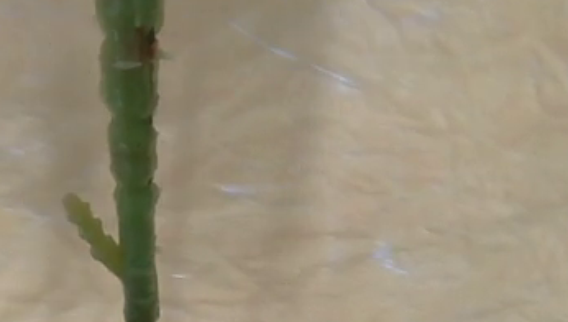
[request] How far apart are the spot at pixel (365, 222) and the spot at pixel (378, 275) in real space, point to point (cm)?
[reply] approx. 1.6cm
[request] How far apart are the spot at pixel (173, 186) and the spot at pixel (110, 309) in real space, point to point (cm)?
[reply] approx. 4.2cm
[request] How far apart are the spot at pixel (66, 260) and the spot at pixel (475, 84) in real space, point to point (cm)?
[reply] approx. 12.3cm
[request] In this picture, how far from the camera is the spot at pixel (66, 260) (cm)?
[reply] approx. 20.1cm
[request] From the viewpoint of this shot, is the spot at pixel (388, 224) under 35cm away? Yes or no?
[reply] yes
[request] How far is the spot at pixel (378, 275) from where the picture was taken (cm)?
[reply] approx. 21.0cm
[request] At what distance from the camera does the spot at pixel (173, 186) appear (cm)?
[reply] approx. 20.2cm
